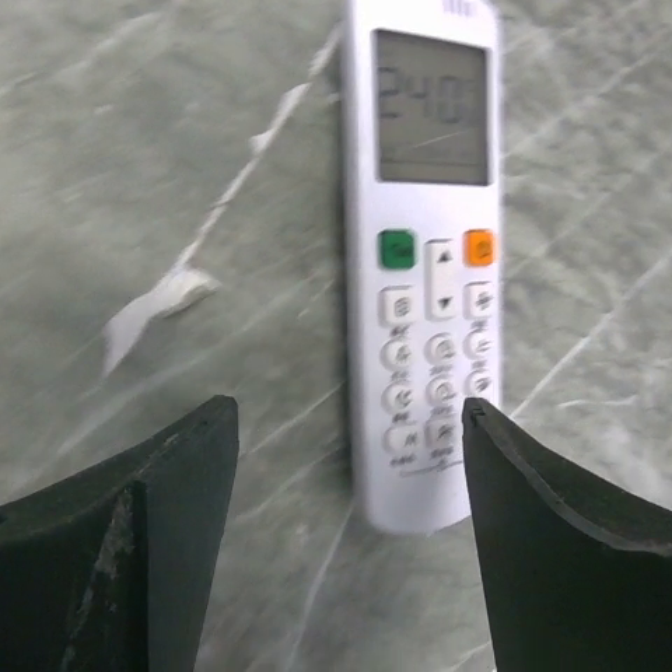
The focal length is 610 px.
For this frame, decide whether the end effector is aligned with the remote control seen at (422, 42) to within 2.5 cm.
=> No.
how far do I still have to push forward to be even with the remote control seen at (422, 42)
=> 7.2 cm.
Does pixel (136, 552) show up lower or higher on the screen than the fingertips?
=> Lower.
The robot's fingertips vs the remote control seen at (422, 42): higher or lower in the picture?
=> Lower.
